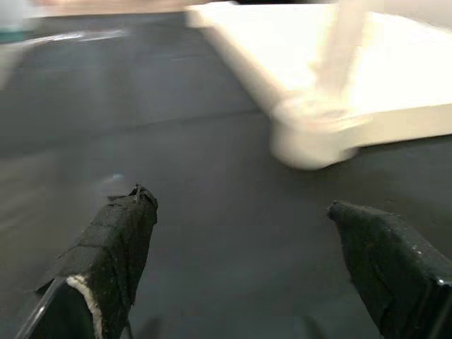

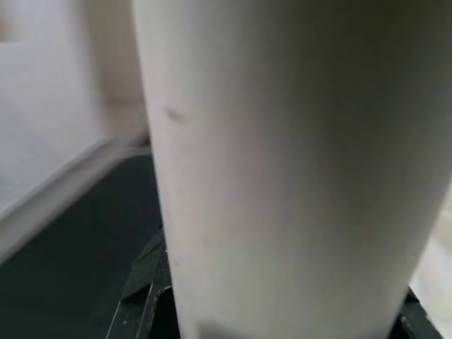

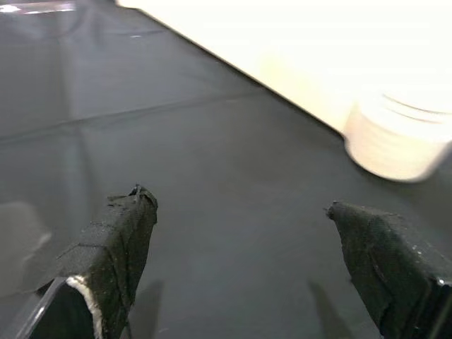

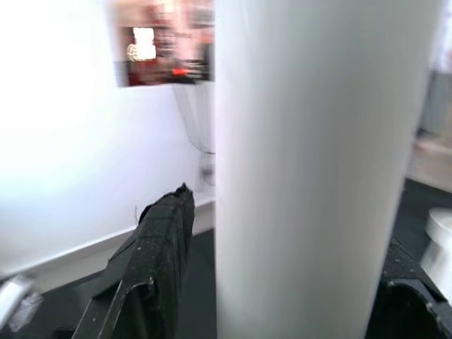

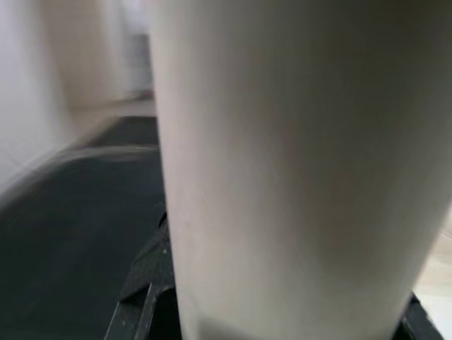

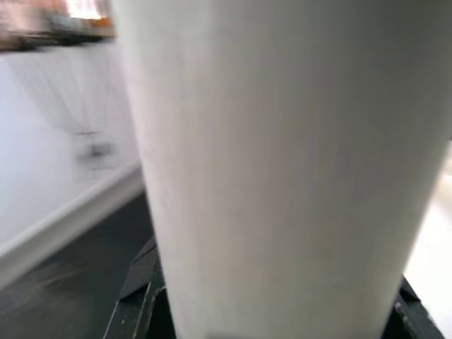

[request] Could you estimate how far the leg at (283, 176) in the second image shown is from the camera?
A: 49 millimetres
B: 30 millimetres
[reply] A
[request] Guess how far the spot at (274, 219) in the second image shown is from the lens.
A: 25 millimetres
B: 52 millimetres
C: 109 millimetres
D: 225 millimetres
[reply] B
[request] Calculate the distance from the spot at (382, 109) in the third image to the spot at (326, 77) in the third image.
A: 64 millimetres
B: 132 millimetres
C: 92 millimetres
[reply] A
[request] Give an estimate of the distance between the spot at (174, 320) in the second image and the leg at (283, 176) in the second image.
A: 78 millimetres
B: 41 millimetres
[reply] B
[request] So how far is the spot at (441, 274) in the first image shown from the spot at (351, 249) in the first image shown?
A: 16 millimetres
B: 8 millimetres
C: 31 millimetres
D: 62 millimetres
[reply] C
